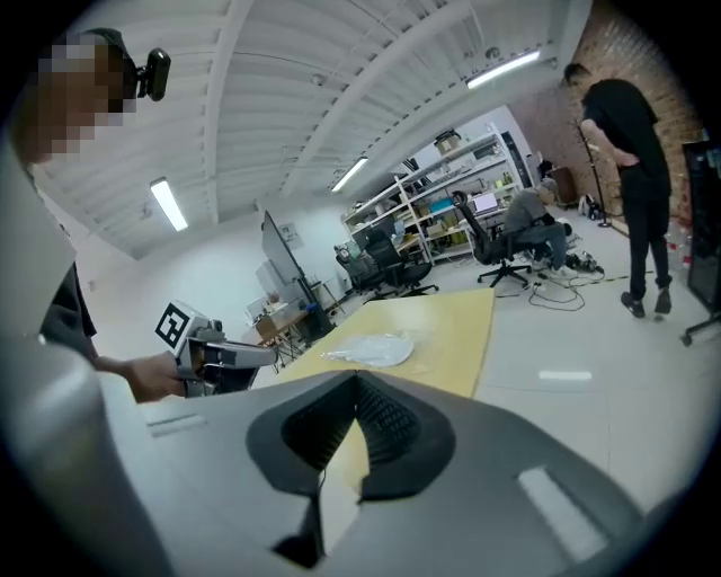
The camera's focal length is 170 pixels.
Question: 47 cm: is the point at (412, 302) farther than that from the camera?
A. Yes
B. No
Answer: A

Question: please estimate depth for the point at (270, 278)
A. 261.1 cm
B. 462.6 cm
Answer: A

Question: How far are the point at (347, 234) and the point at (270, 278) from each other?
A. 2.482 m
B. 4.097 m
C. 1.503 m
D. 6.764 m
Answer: A

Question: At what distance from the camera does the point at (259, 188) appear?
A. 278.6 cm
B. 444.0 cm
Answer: A

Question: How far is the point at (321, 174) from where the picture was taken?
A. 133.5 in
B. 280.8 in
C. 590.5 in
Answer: A

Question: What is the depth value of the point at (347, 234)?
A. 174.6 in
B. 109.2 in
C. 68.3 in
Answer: A

